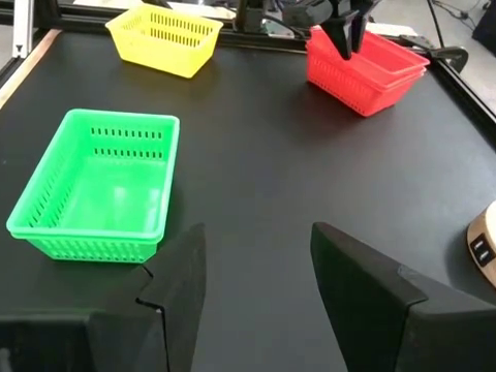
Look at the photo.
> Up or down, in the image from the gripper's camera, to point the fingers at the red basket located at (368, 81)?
up
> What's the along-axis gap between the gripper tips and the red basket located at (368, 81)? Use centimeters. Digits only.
38.8
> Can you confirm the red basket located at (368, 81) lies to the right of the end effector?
Yes.
